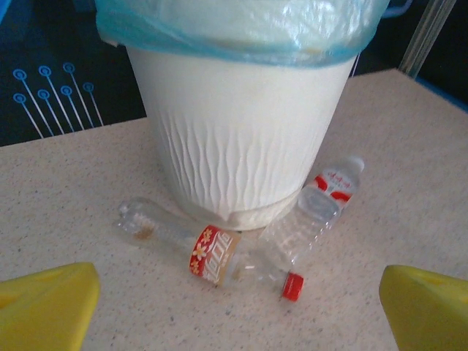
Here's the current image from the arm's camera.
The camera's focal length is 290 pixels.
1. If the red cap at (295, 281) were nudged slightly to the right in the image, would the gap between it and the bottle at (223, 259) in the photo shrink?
no
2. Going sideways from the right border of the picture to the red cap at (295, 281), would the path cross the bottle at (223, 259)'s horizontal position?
no
